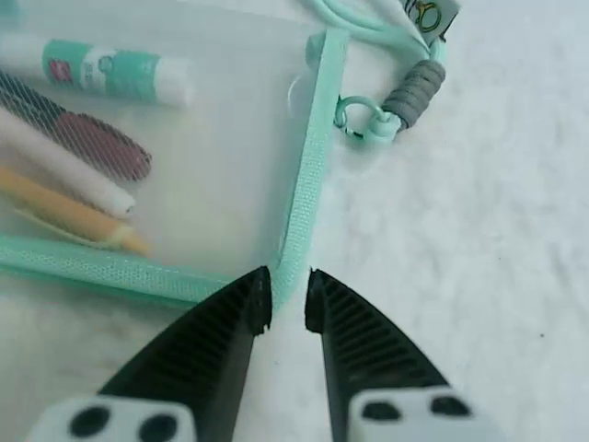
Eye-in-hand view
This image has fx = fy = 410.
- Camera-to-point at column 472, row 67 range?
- 8.1in
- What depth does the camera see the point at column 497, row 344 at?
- 6.3in
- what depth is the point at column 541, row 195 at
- 7.2in
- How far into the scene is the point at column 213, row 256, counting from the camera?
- 6.6in
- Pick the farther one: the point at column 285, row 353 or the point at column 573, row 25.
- the point at column 573, row 25
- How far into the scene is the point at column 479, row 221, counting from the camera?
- 7.0in
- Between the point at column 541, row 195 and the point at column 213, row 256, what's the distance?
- 5.7in
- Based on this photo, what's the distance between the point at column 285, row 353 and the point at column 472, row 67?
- 6.4in
